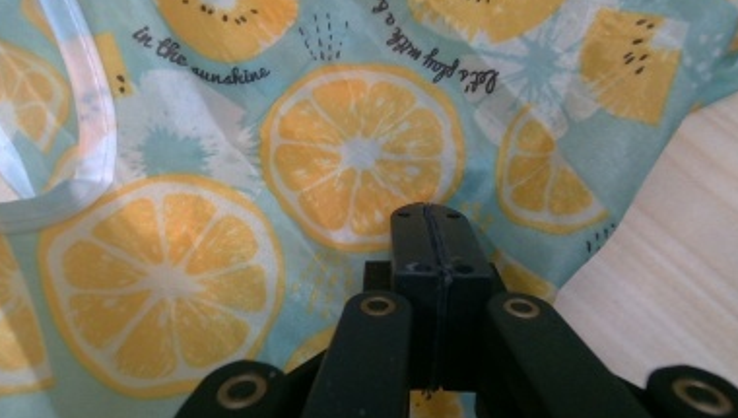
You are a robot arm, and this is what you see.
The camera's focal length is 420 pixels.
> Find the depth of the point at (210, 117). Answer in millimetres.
about 133 mm
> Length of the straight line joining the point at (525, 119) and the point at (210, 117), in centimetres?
about 9.8 cm
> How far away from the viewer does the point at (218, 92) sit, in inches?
about 5.3 in
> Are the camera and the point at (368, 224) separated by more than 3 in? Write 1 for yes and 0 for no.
1
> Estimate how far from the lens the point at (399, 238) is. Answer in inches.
about 3.5 in
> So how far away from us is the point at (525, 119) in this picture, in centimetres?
about 13.0 cm
